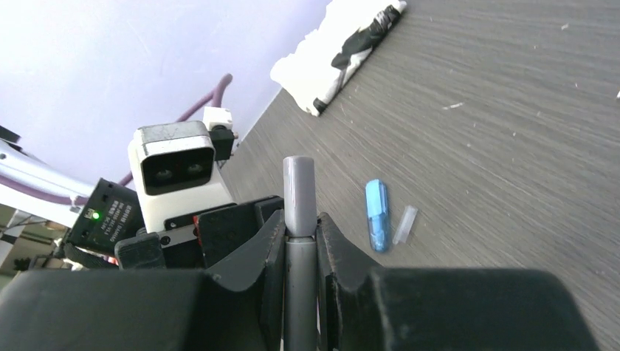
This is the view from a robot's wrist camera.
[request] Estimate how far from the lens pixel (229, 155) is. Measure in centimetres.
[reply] 21.6
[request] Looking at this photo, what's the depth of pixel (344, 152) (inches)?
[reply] 18.8
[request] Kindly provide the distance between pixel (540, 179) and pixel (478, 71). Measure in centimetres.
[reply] 15.7
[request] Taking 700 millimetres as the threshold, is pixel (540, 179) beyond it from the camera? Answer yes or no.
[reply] no
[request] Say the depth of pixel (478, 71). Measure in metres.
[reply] 0.371
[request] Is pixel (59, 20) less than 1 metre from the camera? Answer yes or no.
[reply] yes
